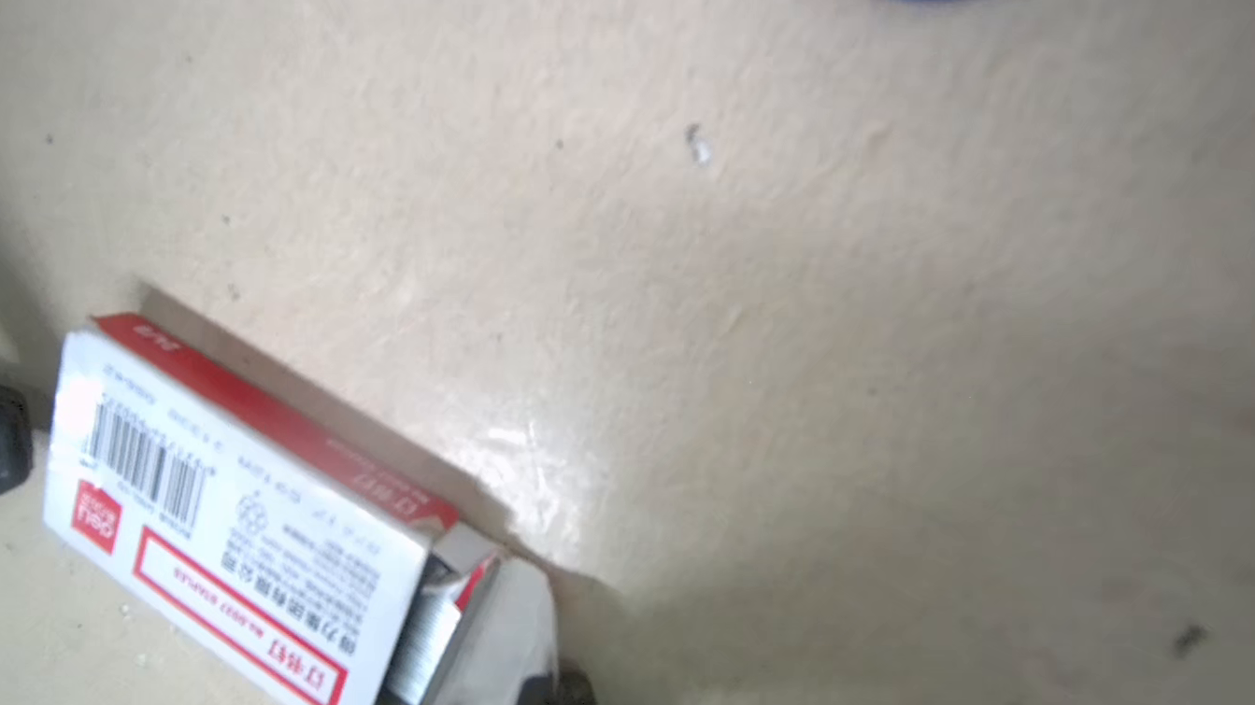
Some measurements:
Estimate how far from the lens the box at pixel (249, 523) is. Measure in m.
Roughly 0.097 m.

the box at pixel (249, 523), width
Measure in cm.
Maybe 4.0 cm.

